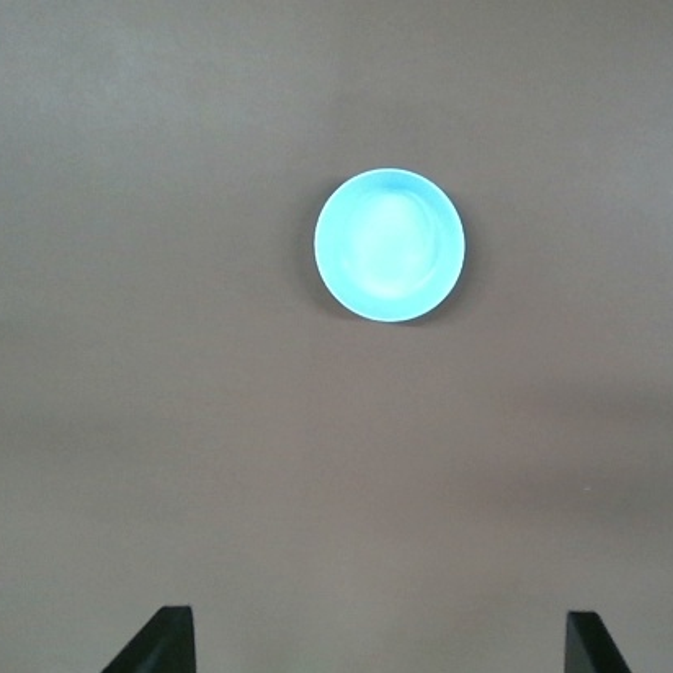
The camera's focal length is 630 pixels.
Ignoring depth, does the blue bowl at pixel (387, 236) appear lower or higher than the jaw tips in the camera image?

higher

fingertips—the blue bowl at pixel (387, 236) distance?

430 mm

